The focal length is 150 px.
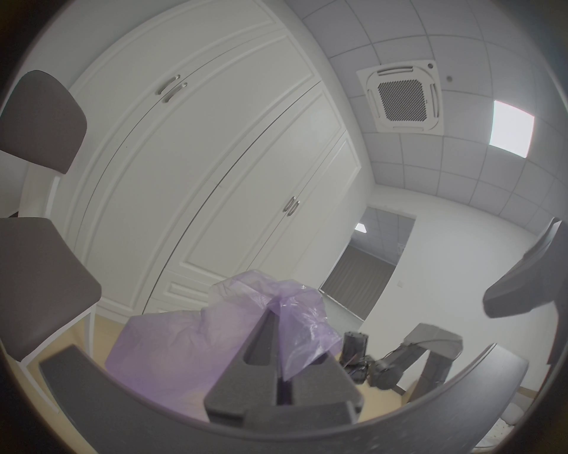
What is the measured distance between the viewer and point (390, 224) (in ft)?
11.98

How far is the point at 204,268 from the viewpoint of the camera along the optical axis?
0.68 m

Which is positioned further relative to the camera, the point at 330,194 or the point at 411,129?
the point at 411,129

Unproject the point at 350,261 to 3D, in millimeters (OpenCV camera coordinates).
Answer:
(3323, 1678, 7203)

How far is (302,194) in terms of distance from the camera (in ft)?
2.99

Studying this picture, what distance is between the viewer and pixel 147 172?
0.42 meters

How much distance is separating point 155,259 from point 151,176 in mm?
337

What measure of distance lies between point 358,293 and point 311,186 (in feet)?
23.04

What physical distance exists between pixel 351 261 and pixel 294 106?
25.024 ft

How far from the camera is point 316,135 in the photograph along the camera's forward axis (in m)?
0.83

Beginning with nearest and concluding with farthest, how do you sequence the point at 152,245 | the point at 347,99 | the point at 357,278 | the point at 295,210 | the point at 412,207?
the point at 152,245 → the point at 295,210 → the point at 347,99 → the point at 412,207 → the point at 357,278

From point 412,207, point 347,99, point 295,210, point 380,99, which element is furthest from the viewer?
point 412,207

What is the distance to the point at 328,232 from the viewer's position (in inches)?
86.50

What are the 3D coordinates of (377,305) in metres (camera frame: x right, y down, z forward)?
(1.367, 1.129, 1.866)

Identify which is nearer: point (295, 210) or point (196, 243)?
point (196, 243)

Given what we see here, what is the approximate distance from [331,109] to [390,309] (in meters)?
2.46

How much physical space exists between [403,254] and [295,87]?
2455 millimetres

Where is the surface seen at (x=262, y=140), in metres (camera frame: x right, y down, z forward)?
(-0.099, -0.407, 0.650)

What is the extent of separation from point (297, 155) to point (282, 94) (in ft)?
1.09

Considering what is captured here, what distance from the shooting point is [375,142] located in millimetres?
1972

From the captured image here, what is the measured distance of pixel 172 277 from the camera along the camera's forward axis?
1.933 ft

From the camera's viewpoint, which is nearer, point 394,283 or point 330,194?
point 330,194

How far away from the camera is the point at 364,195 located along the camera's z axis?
2.64 m
